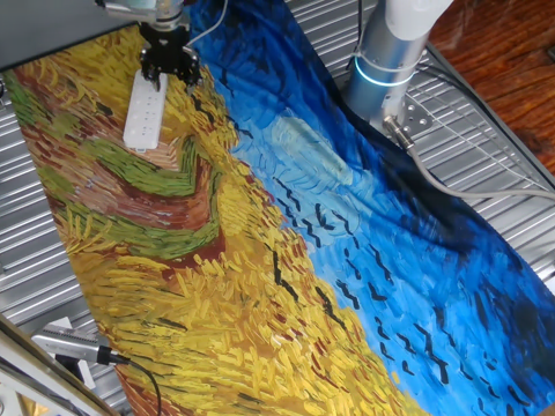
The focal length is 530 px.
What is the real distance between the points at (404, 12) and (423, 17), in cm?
4.2
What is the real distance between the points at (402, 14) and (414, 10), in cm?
1.9
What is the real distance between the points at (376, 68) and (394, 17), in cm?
13.7
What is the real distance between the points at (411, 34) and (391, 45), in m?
0.042
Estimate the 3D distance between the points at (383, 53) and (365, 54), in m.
0.046
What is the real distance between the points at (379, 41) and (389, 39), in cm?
2.1
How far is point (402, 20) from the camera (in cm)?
93.0
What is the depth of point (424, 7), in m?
0.905
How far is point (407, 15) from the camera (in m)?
0.919
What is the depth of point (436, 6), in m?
0.906
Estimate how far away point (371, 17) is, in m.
1.002
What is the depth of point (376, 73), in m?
1.063
